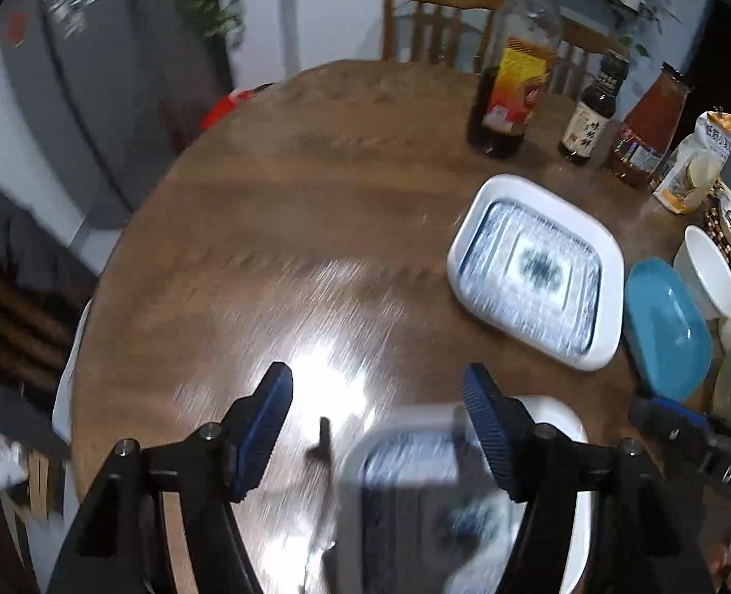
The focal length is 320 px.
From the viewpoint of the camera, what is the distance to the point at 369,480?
15.5 centimetres

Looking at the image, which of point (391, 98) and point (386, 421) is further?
point (391, 98)

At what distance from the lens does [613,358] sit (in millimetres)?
193

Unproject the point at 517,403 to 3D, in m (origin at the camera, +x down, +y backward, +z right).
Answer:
(0.033, -0.087, 0.047)

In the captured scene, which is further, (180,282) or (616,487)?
(180,282)

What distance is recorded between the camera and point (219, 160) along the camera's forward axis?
0.290 meters

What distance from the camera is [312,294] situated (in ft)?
0.709

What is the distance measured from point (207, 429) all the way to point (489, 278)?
0.203 meters

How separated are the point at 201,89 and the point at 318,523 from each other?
130.5 centimetres

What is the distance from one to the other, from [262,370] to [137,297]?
13.1 centimetres

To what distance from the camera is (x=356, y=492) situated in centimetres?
15.3

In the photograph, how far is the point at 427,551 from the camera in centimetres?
13.4

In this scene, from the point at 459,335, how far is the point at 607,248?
172mm

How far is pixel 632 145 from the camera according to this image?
257 mm

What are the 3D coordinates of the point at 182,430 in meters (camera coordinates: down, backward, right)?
(0.087, -0.167, -0.119)

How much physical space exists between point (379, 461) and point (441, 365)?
0.071 metres

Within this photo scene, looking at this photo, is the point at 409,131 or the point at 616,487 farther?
the point at 409,131

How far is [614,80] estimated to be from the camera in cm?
19.7

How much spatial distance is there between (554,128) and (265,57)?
1121 mm

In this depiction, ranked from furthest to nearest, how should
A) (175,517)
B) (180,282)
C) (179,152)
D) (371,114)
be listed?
(179,152), (371,114), (180,282), (175,517)

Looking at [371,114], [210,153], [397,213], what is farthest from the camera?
[371,114]

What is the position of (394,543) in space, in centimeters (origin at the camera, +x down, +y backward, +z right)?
(13.8, -13.7, 1.4)

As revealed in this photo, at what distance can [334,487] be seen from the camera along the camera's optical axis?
158mm
